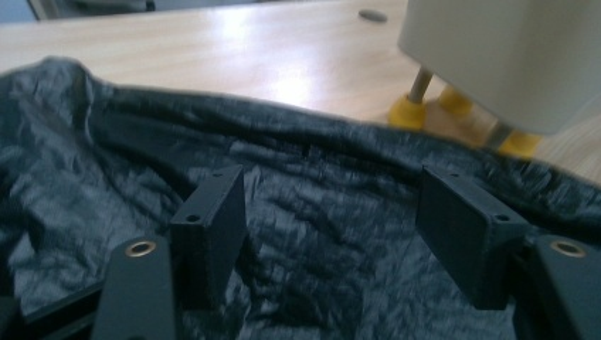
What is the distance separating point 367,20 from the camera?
483 mm

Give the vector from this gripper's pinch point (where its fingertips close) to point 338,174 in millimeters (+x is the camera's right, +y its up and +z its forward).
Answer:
(17, 4, 113)

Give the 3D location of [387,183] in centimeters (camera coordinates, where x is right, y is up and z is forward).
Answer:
(6.3, -1.0, 22.3)

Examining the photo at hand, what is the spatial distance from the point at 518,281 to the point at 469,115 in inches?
12.19

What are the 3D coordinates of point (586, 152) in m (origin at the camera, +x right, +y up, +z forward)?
(0.296, 0.018, 0.318)

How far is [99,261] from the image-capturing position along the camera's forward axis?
6.82 inches

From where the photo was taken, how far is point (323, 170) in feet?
0.748

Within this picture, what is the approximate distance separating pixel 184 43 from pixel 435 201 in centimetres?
36.1

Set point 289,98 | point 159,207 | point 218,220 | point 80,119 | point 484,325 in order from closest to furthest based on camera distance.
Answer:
point 218,220 → point 484,325 → point 159,207 → point 80,119 → point 289,98

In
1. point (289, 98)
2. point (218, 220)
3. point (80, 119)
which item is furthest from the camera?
point (289, 98)

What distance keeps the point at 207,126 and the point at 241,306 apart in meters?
0.133

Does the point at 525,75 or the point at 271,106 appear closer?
the point at 525,75

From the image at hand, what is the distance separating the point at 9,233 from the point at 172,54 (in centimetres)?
23.4

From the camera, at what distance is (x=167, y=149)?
22.7cm

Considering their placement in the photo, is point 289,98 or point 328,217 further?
point 289,98

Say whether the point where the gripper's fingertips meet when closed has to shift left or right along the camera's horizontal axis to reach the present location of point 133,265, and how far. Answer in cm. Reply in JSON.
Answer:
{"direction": "left", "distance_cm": 4.3}

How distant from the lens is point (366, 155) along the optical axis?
0.730 ft

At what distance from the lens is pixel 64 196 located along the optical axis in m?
0.190

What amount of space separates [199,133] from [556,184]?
0.259m

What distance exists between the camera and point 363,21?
47.7cm

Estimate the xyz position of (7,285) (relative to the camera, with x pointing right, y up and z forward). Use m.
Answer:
(-0.155, -0.061, 0.162)

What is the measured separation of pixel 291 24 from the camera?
43.5cm

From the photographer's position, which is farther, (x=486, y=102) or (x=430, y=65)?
(x=430, y=65)

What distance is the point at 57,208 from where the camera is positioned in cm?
18.3

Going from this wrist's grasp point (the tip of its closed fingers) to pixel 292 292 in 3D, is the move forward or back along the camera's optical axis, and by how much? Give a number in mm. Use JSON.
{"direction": "forward", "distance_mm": 67}

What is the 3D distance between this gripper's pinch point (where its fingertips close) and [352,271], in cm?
9.6

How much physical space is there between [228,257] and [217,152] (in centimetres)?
15.6
